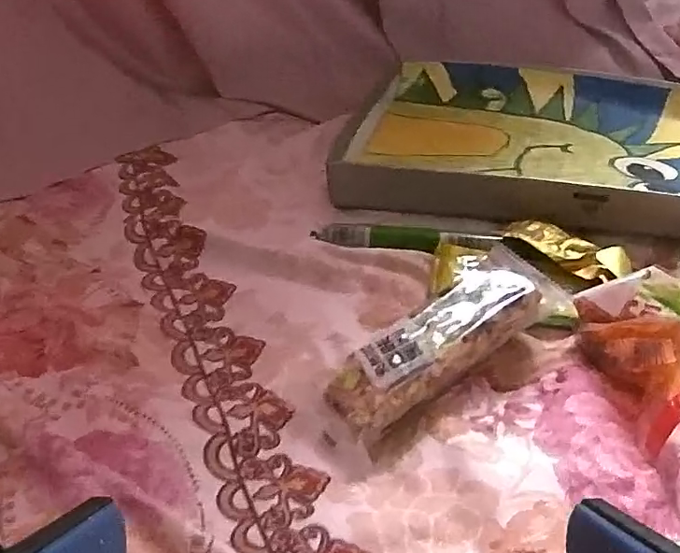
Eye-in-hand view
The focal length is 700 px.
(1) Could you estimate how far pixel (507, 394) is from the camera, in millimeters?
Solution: Approximately 348 millimeters.
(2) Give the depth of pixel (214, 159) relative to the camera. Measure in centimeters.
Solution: Approximately 55.9 centimeters.
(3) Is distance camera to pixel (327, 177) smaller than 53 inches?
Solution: Yes.
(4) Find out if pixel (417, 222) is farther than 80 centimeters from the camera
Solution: No.
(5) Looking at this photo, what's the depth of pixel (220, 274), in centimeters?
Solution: Approximately 43.1 centimeters.
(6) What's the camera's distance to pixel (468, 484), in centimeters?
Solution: Approximately 29.8 centimeters.
